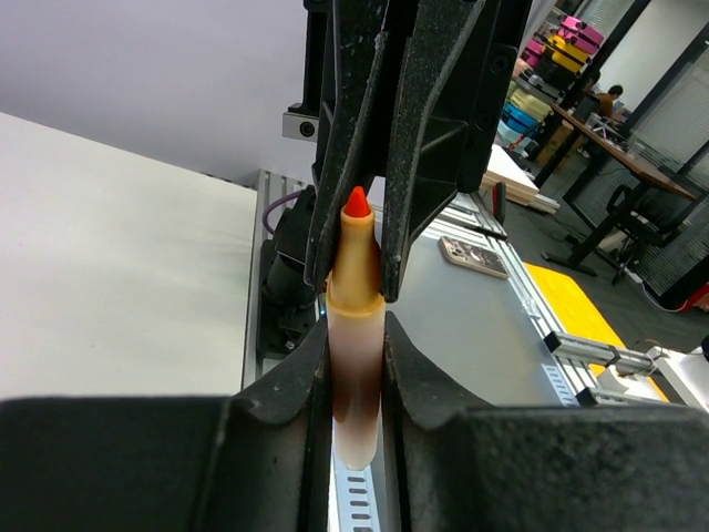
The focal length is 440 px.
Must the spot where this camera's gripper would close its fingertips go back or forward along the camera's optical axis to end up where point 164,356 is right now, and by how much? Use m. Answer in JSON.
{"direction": "forward", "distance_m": 0.268}

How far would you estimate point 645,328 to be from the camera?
10.372 feet

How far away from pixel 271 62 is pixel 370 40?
612 millimetres

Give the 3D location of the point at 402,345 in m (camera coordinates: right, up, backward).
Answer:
(0.011, -0.021, -0.117)

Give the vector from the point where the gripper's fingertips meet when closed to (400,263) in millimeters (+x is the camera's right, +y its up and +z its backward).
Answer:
(11, 20, 52)

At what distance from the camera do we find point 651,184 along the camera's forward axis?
9.567 feet

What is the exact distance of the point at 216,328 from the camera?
0.47m

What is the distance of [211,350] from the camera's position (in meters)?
0.45

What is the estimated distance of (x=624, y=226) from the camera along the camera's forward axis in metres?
3.56

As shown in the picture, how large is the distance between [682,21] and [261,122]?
5007 millimetres

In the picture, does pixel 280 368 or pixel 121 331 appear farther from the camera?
pixel 121 331

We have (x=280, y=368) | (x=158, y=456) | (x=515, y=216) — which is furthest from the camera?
(x=515, y=216)

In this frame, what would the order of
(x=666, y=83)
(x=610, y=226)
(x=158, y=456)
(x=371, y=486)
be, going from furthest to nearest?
(x=666, y=83) → (x=610, y=226) → (x=371, y=486) → (x=158, y=456)

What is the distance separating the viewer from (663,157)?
13.245 ft

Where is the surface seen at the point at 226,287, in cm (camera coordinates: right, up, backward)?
(-16.1, -2.4, -51.9)

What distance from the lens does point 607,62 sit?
4.48 metres

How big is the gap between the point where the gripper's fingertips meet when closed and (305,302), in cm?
37.7

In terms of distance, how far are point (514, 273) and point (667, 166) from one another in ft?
13.38

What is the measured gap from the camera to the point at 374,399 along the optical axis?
122 mm

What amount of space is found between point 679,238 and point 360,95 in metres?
4.74

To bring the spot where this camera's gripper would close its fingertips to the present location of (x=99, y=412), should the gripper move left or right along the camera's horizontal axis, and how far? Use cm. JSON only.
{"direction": "left", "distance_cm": 1.9}

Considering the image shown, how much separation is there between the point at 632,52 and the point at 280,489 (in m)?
5.51

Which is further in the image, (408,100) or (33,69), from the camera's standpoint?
(33,69)

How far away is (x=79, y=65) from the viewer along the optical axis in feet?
2.00

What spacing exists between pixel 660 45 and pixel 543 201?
416.9 centimetres

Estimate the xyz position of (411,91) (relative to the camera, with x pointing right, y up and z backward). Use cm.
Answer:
(1.2, 4.2, -10.2)
